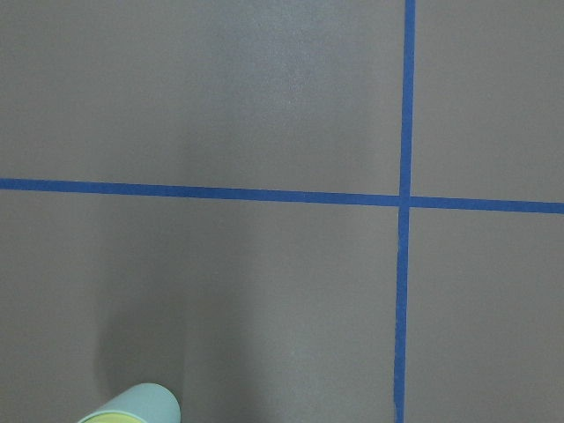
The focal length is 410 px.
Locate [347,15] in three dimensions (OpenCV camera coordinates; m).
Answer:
(0.062, -0.184, 0.384)

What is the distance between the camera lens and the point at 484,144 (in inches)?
15.03

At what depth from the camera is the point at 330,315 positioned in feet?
1.213

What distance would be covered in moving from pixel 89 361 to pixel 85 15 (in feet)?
1.040

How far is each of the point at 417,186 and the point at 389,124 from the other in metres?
0.063

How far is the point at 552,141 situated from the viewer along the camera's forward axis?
15.11 inches

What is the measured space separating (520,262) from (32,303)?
0.447 meters

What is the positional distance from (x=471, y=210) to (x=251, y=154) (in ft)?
0.693

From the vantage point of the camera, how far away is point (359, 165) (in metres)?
0.378

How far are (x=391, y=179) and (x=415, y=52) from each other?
123 mm

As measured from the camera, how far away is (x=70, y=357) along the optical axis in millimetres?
360

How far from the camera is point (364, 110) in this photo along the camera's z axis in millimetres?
380

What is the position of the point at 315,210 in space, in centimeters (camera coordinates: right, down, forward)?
(3.1, 0.0, 37.4)

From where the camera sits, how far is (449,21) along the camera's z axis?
386mm

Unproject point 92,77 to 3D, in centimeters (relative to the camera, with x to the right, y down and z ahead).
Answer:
(-17.5, -12.2, 37.4)

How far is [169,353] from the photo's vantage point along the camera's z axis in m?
0.363

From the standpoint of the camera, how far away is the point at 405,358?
1.213 feet

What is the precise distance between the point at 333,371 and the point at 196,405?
0.126 m
